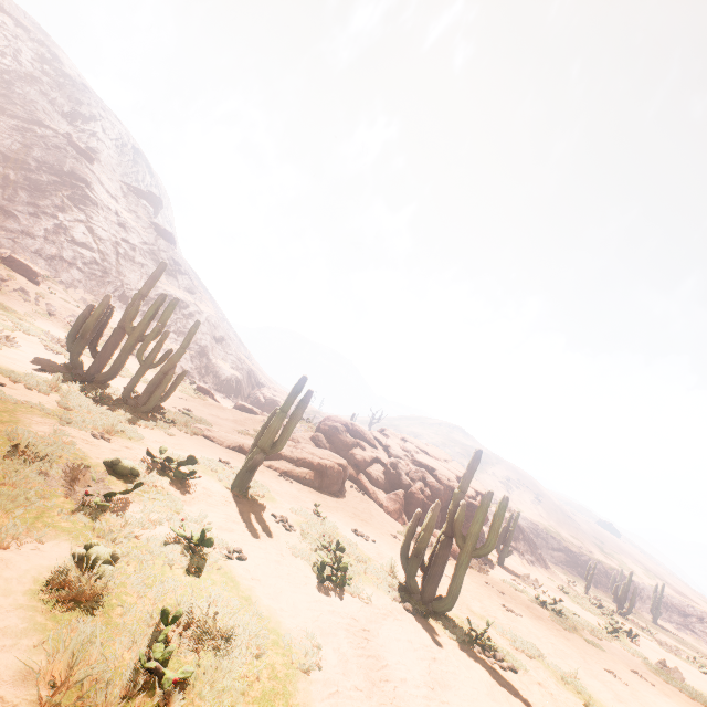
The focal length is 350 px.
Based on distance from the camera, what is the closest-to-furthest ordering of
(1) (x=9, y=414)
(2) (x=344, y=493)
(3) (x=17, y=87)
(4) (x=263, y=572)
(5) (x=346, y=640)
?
1. (5) (x=346, y=640)
2. (4) (x=263, y=572)
3. (1) (x=9, y=414)
4. (2) (x=344, y=493)
5. (3) (x=17, y=87)

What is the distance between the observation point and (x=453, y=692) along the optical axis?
526 centimetres

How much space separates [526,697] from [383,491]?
547 inches

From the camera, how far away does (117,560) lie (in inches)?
161

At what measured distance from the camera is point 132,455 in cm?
775

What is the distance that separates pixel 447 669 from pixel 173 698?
4805 millimetres

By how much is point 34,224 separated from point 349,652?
47.6 m

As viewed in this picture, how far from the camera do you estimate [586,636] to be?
45.4 feet

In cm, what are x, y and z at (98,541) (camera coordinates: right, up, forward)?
(-299, -221, 414)

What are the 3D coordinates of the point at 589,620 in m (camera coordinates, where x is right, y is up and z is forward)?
(12.46, -14.09, 18.67)

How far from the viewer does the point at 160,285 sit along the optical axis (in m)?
46.0

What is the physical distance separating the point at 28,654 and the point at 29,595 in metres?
0.67

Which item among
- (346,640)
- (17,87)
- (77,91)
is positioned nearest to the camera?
(346,640)

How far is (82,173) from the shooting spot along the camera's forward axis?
4581 centimetres

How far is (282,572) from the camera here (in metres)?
6.25

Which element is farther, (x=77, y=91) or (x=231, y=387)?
(x=77, y=91)

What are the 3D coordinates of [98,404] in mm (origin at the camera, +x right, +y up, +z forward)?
(-7333, -1479, 10180)

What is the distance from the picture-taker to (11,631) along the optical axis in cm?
281

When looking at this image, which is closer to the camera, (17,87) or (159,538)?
(159,538)

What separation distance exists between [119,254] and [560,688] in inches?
2059

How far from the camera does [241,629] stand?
4.11 metres

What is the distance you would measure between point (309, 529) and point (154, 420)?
6.83 metres

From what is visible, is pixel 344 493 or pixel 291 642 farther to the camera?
pixel 344 493
